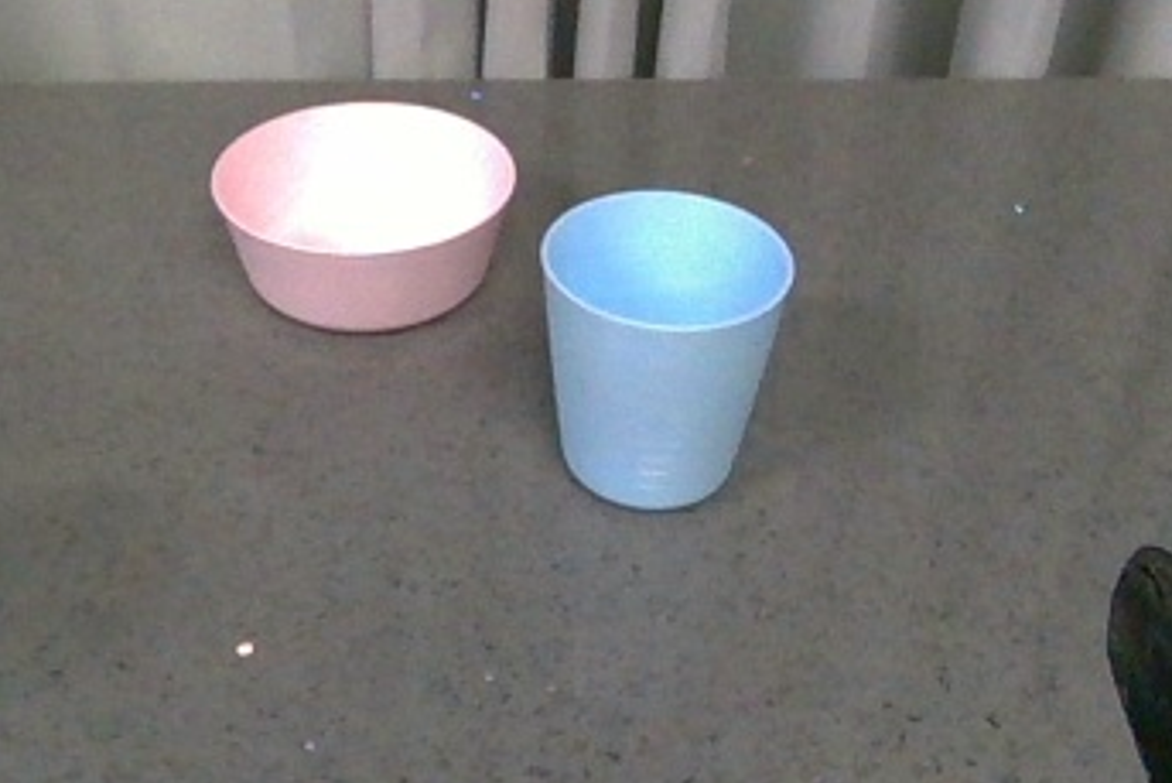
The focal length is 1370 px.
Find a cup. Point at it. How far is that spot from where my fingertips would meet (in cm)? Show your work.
Where the fingertips would meet: pixel (538, 591), depth ≈ 10.0 cm
Cup: pixel (671, 285), depth ≈ 45.6 cm
Forward = object depth − fingertip depth = 45.6 − 10.0 = 35.6 cm
Right of the fingertips ≈ 7.2 cm
Down from the fingertips ≈ -2.3 cm
Distance = √(forward² + right² + down²) = √(35.6² + 7.2² + (-2.3)²) = 36.4 cm
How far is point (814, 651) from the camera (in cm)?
38.7
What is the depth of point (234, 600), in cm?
40.4
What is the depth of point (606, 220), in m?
0.448
